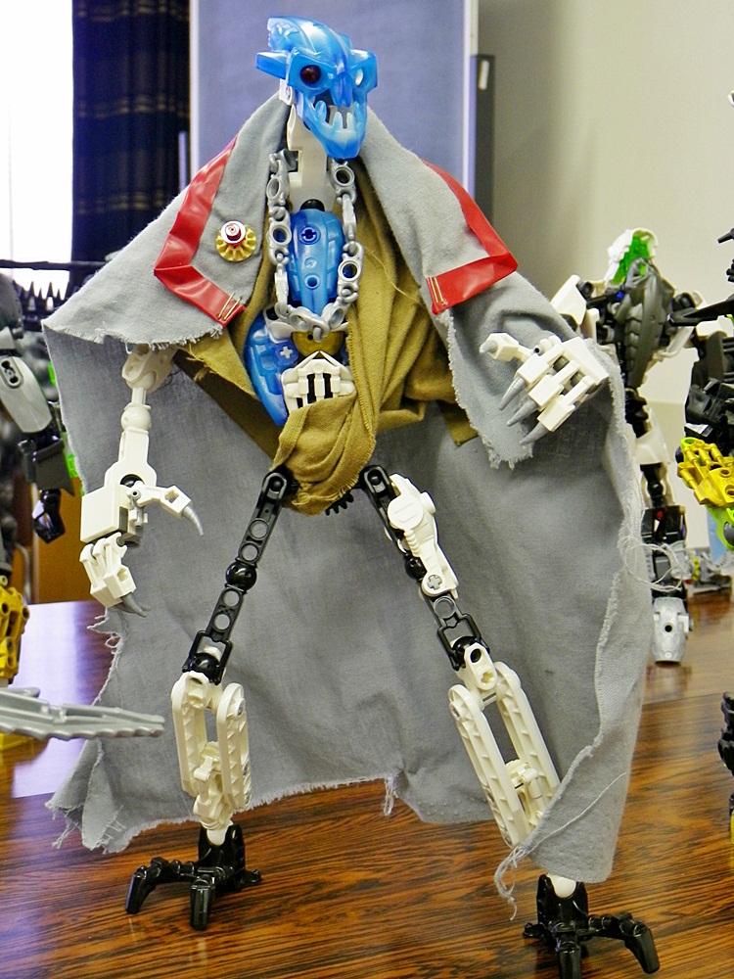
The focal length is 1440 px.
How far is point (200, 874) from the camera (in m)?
0.457
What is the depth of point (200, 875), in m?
0.457
